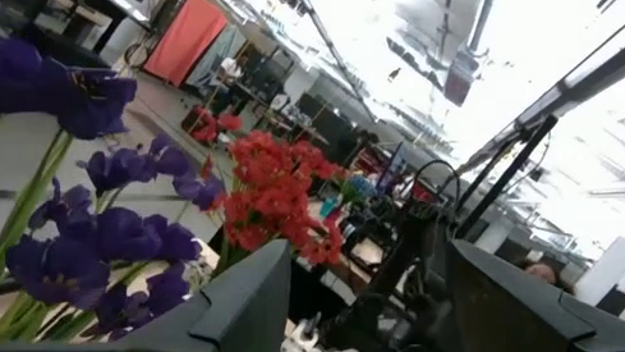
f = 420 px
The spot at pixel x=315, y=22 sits 5.14 m from the camera.
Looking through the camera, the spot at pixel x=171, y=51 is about 5.18 m away.
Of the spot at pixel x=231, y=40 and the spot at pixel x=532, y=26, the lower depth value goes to the spot at pixel x=532, y=26.
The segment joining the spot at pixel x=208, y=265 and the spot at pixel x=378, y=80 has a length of 4.63 m.
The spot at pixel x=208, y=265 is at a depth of 0.83 m.
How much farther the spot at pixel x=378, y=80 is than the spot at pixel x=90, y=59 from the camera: 1.86 m.
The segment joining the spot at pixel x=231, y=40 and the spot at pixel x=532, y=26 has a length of 3.49 m.
